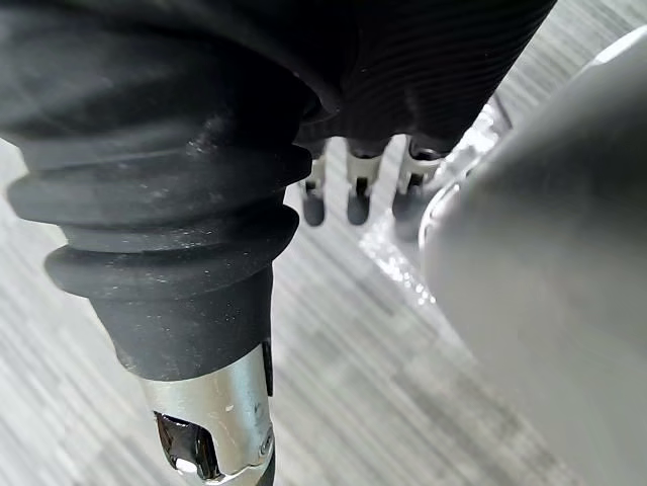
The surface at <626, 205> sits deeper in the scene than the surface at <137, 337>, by 6.3 cm.
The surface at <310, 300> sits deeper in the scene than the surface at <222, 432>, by 56.5 cm.
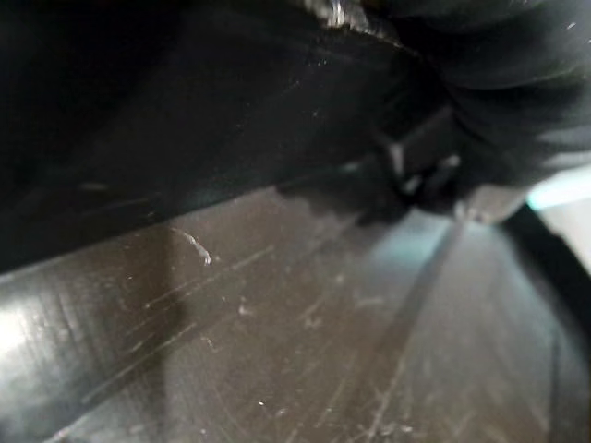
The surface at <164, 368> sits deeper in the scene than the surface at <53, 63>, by 3.8 cm.
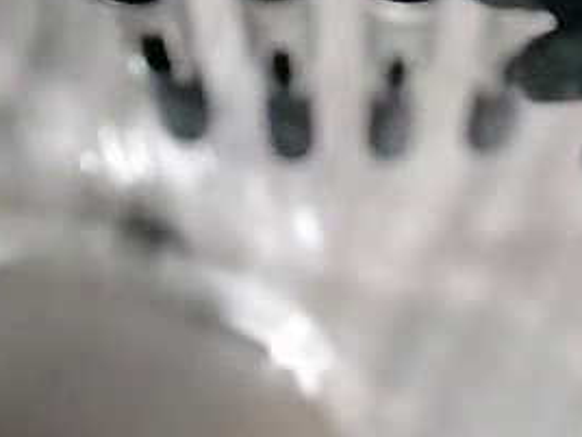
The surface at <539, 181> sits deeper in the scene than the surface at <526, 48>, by 53.7 cm.
